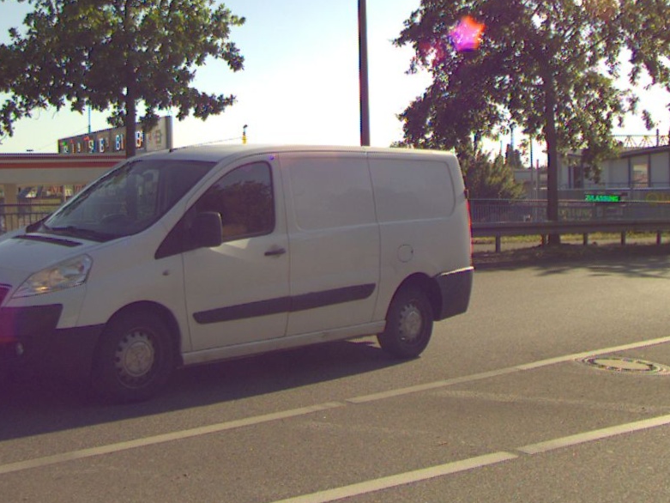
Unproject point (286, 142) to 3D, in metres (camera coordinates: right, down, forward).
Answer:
(-0.47, -0.99, 8.00)

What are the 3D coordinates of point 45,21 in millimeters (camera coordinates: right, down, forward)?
(-4413, -3374, 12266)

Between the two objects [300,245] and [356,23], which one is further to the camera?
[356,23]

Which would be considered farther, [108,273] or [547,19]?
[547,19]

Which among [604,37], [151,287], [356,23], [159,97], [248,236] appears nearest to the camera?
[151,287]

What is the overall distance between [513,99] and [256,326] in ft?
48.8

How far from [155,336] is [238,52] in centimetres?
853

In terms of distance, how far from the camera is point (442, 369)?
750cm

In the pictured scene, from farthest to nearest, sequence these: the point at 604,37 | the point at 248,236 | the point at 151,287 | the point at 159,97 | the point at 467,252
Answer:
1. the point at 604,37
2. the point at 159,97
3. the point at 467,252
4. the point at 248,236
5. the point at 151,287

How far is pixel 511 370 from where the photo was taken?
25.1 feet

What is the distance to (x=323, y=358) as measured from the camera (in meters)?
7.73

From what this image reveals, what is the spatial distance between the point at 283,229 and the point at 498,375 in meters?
2.23

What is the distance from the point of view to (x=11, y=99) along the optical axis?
11244 millimetres

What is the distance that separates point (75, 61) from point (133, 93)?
160cm

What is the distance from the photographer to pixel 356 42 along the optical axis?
16.2 metres

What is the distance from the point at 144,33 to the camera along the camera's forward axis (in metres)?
13.2

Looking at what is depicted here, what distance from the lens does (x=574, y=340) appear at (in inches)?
368

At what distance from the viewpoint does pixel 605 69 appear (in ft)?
78.2

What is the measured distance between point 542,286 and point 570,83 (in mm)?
7836

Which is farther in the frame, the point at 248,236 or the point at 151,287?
the point at 248,236

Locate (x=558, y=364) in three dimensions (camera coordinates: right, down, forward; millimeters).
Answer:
(1920, 943, 7997)

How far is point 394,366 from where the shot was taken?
769 cm

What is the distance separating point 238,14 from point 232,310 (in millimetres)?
8292
